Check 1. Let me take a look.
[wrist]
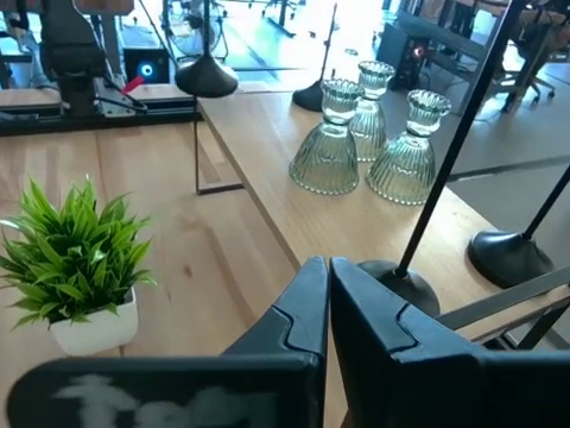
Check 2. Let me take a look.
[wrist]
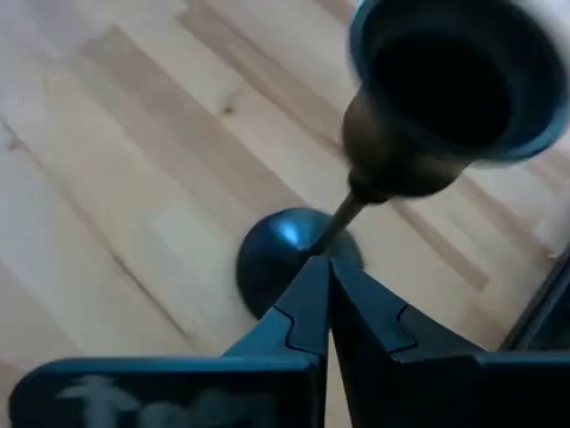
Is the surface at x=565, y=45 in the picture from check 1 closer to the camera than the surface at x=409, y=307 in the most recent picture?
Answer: No
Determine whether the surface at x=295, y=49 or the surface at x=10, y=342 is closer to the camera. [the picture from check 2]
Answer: surface at x=10, y=342
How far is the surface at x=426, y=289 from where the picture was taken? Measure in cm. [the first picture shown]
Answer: 25.3
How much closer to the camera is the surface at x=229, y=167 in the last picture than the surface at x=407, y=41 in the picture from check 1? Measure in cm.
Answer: 309.6
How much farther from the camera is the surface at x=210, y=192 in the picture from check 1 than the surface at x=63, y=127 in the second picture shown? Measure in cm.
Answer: 35.8
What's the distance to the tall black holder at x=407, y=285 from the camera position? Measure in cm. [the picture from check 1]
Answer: 24.4
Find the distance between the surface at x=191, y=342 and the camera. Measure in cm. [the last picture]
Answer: 19.3
